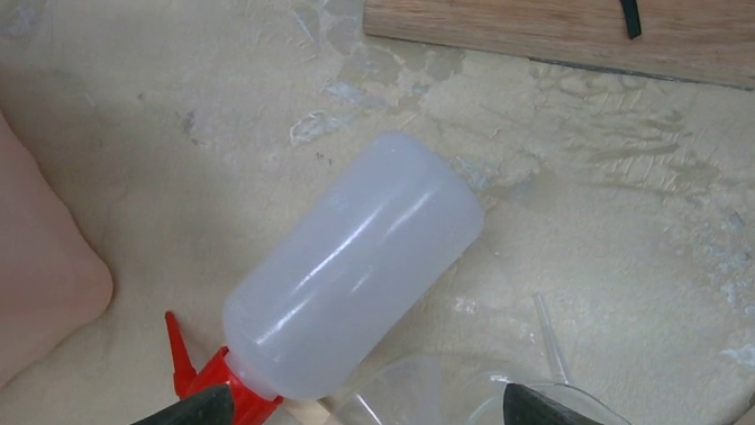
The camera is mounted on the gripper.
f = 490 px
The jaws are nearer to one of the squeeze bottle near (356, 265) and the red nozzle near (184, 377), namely the squeeze bottle.
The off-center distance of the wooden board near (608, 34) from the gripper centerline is 4.3 inches right.
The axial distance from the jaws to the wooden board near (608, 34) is 5.8 inches.
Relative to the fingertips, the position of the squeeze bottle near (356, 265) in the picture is higher.
